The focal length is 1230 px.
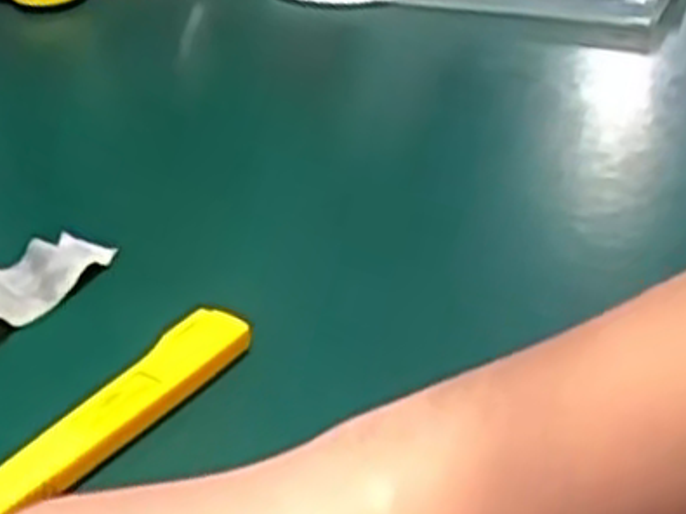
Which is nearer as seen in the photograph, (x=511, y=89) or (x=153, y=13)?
(x=511, y=89)

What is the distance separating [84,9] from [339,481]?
48.4 cm

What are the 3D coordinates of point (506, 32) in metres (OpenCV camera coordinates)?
(0.078, -0.109, 0.607)

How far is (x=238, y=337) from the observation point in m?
0.399

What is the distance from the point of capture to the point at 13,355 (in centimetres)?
41.2

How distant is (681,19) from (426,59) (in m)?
0.120

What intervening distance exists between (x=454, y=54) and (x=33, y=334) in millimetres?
271

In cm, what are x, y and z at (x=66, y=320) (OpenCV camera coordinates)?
(-9.8, 2.2, 43.0)

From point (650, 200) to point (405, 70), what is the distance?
15.5 cm

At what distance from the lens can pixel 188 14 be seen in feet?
2.196

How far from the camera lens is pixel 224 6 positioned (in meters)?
0.664

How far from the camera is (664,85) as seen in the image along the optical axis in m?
0.539

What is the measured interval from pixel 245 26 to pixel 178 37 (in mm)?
40

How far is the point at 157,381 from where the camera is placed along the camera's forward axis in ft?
1.238

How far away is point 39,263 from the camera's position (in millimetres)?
441

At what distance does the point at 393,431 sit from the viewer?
0.837 ft

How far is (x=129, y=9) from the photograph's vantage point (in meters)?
0.670

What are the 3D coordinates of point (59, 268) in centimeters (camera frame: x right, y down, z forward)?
(-10.2, 0.4, 43.9)
